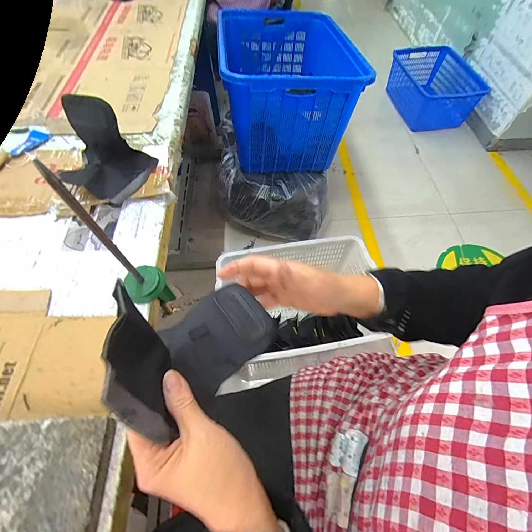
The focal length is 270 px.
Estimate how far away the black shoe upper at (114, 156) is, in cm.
47.0
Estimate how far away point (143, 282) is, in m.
0.322
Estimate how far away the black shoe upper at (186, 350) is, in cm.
24.6
